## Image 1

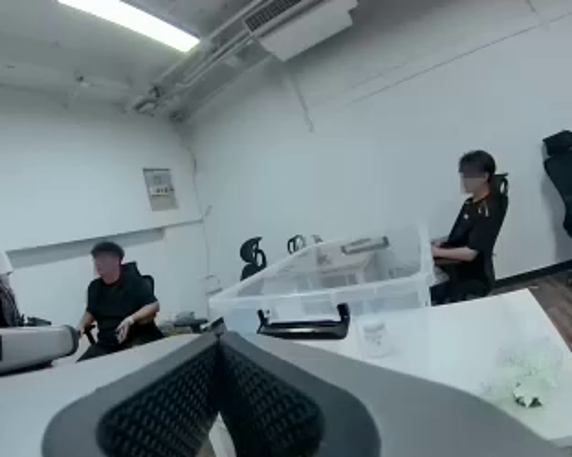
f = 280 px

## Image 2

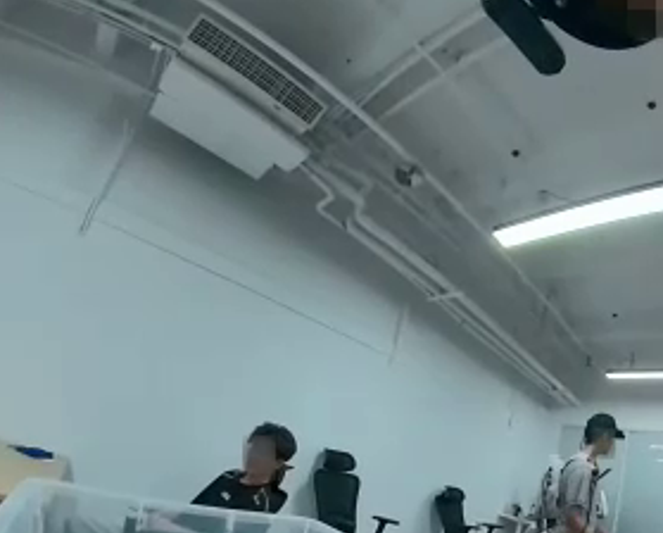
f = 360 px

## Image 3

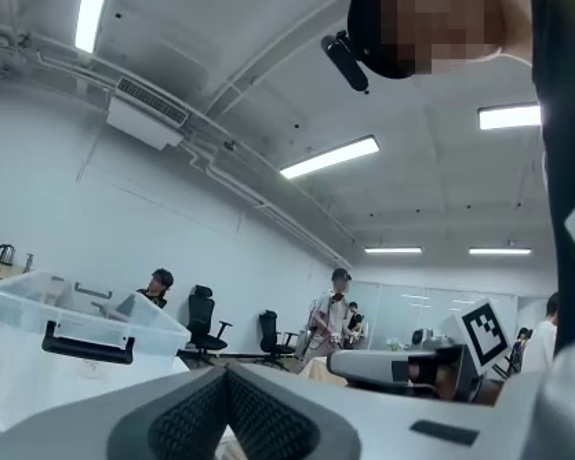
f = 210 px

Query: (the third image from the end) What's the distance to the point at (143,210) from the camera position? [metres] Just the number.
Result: 2.94
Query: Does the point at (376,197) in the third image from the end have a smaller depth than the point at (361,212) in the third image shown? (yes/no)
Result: yes
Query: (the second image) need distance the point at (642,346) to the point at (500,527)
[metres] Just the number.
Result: 3.60
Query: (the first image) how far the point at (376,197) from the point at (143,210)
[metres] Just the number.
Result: 2.57
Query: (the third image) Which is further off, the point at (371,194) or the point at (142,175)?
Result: point at (371,194)
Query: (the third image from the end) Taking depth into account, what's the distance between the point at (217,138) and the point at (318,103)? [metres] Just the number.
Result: 1.43
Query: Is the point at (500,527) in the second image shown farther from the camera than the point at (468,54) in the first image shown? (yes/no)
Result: yes
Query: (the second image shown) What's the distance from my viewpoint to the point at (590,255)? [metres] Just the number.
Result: 3.33
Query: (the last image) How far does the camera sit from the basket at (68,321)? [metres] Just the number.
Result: 0.20
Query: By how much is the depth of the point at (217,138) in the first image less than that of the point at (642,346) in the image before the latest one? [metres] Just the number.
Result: 0.61
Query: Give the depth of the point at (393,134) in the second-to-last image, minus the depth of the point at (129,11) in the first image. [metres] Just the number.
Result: 1.63
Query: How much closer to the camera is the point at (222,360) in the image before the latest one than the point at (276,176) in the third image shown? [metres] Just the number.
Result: 1.37
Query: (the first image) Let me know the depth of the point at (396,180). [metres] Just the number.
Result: 2.74
